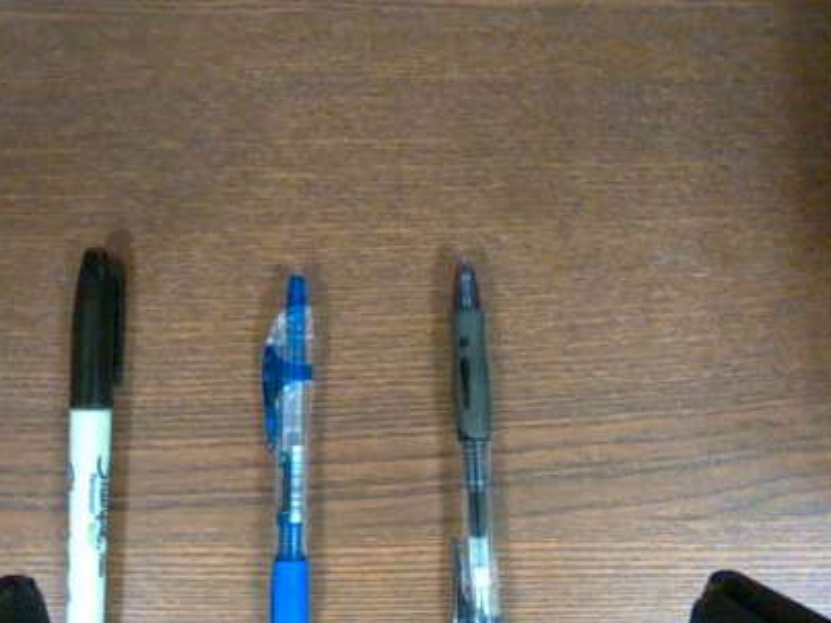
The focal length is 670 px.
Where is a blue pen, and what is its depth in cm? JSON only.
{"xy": [287, 351], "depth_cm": 20.9}
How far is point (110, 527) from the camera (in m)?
0.216
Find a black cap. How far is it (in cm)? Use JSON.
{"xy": [100, 291], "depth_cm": 20.8}
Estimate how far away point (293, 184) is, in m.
0.218
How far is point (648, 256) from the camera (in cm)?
21.8
